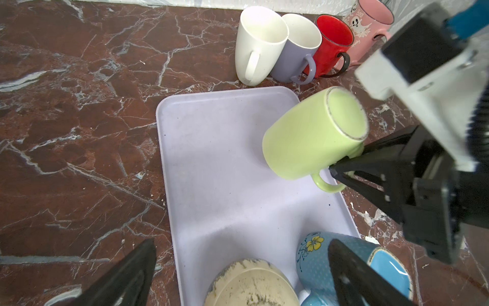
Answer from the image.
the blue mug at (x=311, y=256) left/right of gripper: Right
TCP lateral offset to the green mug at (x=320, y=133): 77 millimetres right
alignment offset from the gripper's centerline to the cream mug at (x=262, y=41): 32 millimetres right, 110 millimetres up
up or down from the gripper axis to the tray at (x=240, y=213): Down
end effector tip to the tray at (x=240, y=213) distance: 165 millimetres
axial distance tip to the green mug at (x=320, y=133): 97 millimetres
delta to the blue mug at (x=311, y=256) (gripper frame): 89 millimetres right, 123 millimetres down, 79 millimetres forward
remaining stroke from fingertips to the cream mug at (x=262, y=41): 237 millimetres
